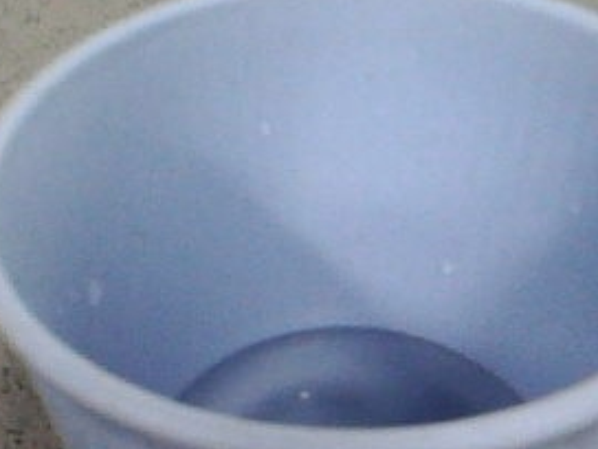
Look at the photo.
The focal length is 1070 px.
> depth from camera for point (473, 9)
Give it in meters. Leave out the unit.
0.134
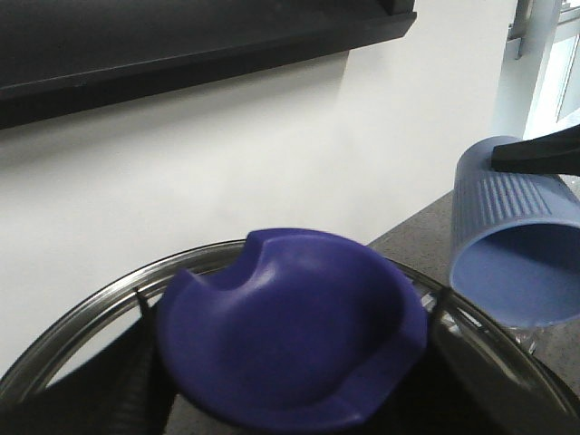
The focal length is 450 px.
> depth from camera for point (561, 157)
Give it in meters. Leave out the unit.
0.254
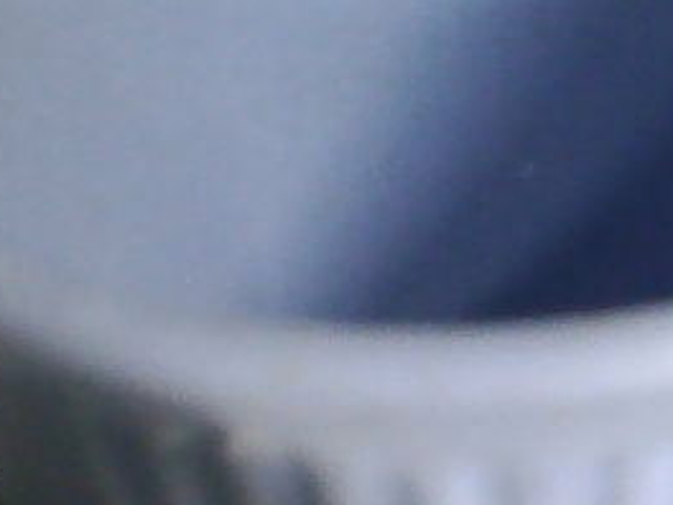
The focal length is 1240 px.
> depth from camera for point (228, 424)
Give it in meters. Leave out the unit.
0.056
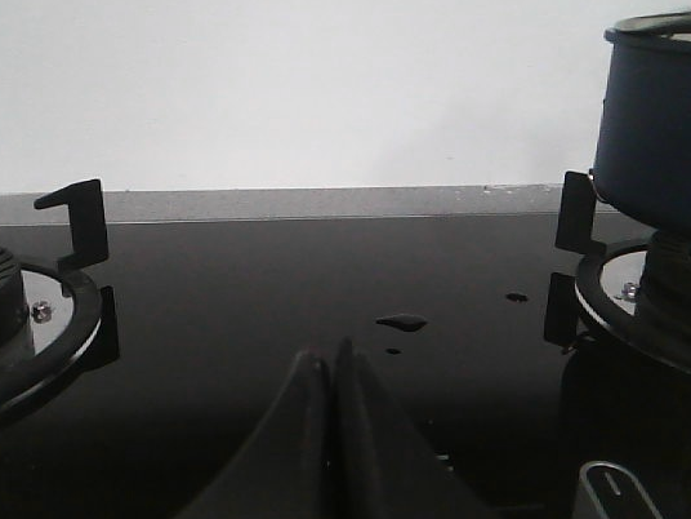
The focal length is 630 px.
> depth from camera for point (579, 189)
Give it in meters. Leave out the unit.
0.391
